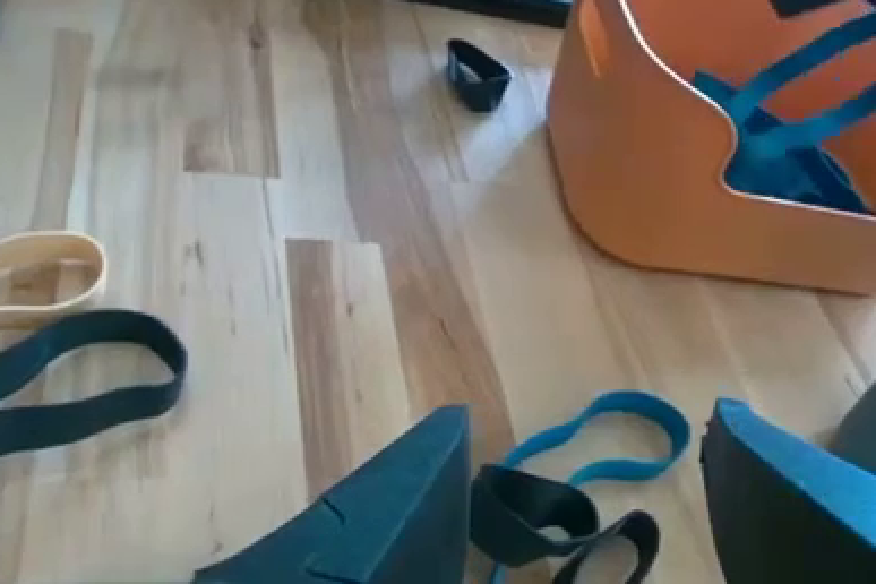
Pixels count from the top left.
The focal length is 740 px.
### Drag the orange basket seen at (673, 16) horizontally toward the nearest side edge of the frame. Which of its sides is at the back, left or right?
Left.

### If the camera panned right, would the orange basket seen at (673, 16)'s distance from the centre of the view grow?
No.

